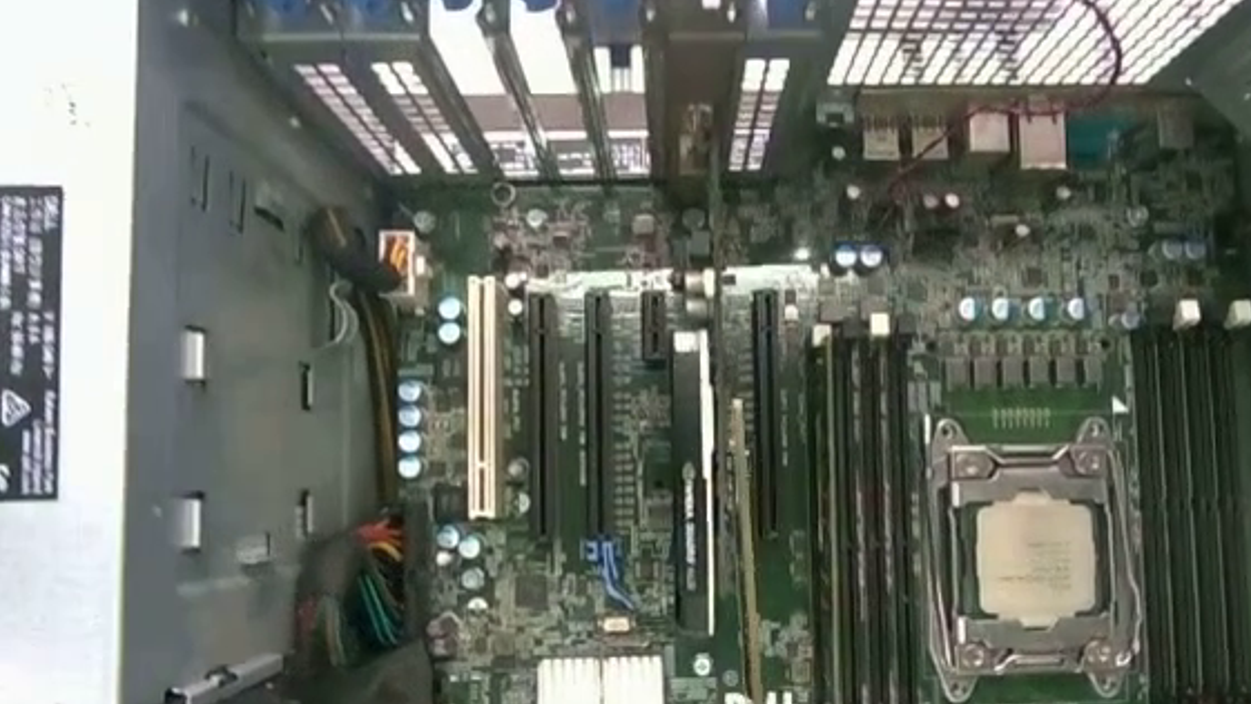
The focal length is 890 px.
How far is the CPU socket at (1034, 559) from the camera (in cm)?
32.4
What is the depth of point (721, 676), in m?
0.32
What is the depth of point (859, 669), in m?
0.32
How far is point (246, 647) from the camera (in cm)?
22.3
